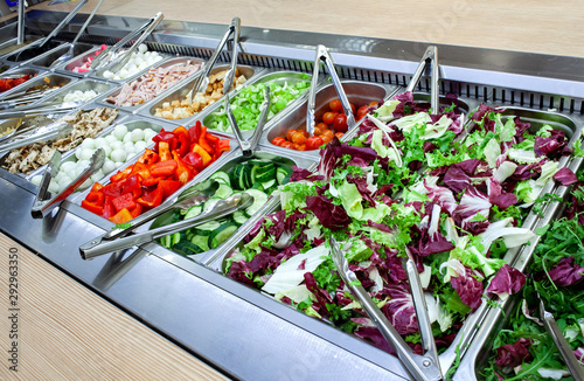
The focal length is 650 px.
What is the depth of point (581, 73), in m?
0.76
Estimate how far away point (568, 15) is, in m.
0.86
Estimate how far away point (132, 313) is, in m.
0.68
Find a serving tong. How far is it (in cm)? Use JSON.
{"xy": [166, 229], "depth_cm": 74.7}
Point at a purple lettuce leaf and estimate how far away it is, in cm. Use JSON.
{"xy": [328, 213], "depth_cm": 69.5}
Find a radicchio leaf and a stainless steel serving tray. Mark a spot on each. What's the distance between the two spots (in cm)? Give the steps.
Radicchio leaf: pixel (468, 286), depth ≈ 59.6 cm
Stainless steel serving tray: pixel (321, 106), depth ≈ 101.1 cm
Offset in the image plane ≈ 24.6 cm
Depth offset = 101.1 - 59.6 = 41.5 cm
Straight-line distance = √(offset in the image plane² + depth offset²) = √(24.6² + 41.5²) = 48.2 cm
